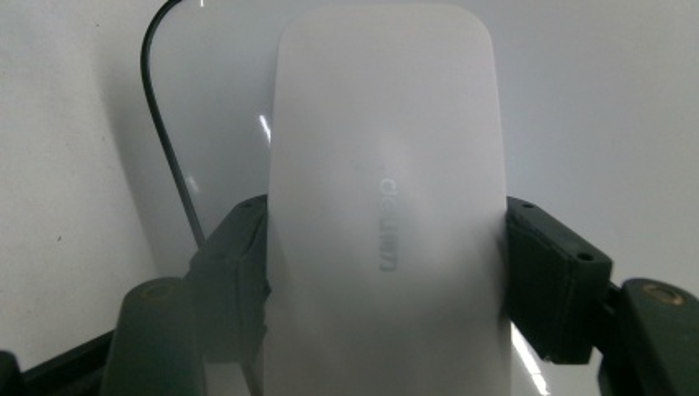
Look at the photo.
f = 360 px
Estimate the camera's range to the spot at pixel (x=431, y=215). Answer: 8.7 centimeters
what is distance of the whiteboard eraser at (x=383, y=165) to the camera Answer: 8.9 centimeters
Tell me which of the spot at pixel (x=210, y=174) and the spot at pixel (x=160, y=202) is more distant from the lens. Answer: the spot at pixel (x=160, y=202)
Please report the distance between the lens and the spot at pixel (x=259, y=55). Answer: 12.8 centimeters
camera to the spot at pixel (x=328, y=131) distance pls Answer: 9.1 centimeters
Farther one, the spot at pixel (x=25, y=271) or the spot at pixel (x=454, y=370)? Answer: the spot at pixel (x=25, y=271)
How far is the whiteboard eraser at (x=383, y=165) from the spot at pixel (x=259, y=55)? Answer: 7.1 centimeters
